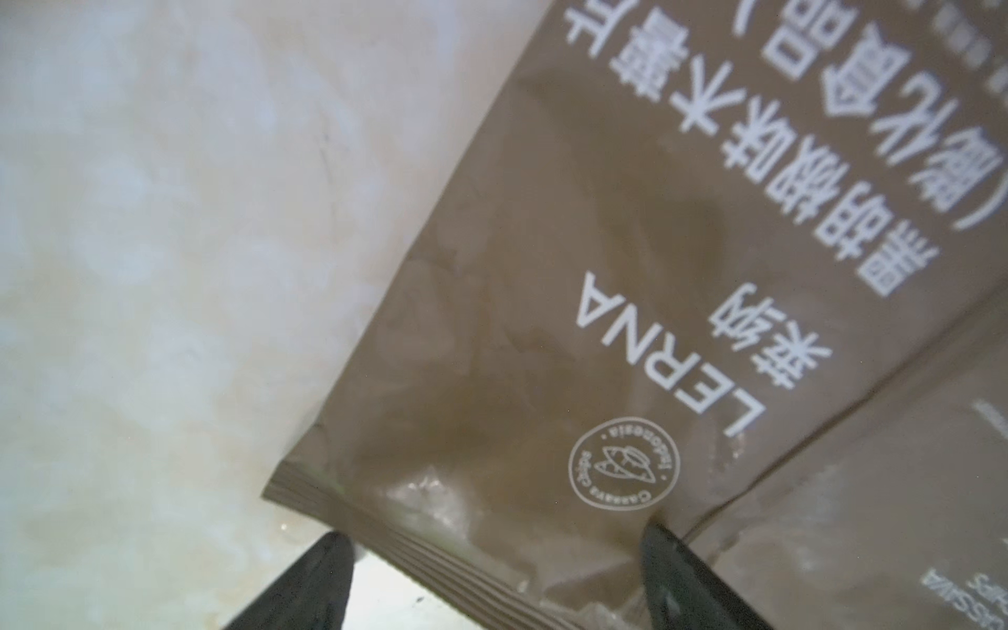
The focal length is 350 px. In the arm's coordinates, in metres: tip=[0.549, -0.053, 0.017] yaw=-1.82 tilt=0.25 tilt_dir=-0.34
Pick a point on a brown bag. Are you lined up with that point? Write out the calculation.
Brown bag: pixel (715, 226)
Going straight down, the gripper lands at: (499, 537)
Gap right in the image ≈ 0.043 m
Gap up in the image ≈ 0.076 m
Image right, in the arm's axes = (cos(yaw), sin(yaw)) = (cos(-1.82), sin(-1.82)) = (-0.247, -0.969)
Image up, in the arm's axes = (-sin(yaw), cos(yaw)) = (0.969, -0.247)
Move = gap right × image right + gap up × image up = 0.043 × (-0.247, -0.969) + 0.076 × (0.969, -0.247) = (0.063, -0.060) m
New position = tip + move = (0.549, -0.053) + (0.063, -0.060) = (0.612, -0.113) m
Length of the move = √(0.063² + (-0.060)²) = 0.087 m
Lined up (within 0.02 m)? 0.087 ≥ 0.02, so no
